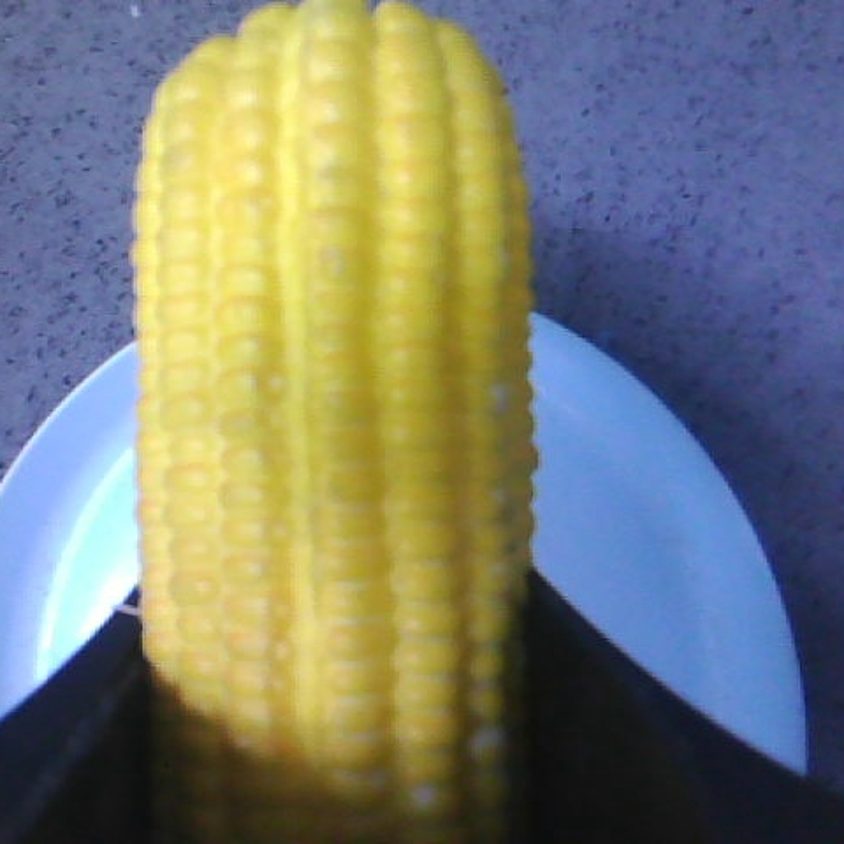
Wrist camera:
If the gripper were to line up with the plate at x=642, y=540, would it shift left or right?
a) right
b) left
a)
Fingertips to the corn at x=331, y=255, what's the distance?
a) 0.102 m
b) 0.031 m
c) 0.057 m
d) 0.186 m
c)
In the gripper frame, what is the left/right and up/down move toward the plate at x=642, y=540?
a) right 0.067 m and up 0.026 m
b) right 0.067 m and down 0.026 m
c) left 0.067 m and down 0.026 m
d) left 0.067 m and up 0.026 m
b)
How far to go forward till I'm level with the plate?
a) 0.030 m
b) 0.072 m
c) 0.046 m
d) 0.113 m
b)
